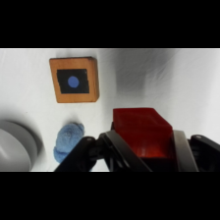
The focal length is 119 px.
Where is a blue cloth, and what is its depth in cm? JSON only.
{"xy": [68, 139], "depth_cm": 25.1}
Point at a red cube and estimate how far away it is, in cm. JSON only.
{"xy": [142, 133], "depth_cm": 11.1}
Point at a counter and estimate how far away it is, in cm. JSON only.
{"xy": [187, 84], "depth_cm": 25.7}
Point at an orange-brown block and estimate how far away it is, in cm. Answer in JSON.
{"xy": [74, 80], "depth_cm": 23.6}
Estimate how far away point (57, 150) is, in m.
0.285
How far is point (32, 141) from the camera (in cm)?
30.4
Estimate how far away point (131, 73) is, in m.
0.259
